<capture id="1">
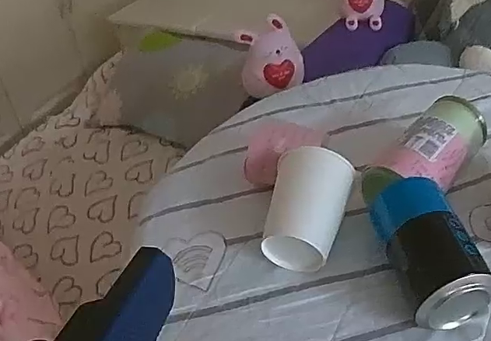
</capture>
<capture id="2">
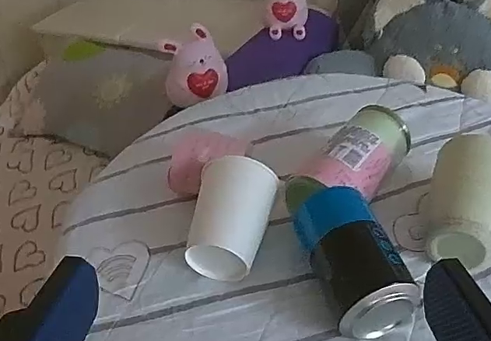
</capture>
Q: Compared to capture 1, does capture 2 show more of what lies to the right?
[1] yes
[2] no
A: 1
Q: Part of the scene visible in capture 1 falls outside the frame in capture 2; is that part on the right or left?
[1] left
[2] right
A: 1
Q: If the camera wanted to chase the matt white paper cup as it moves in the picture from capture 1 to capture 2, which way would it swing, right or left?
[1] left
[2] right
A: 1
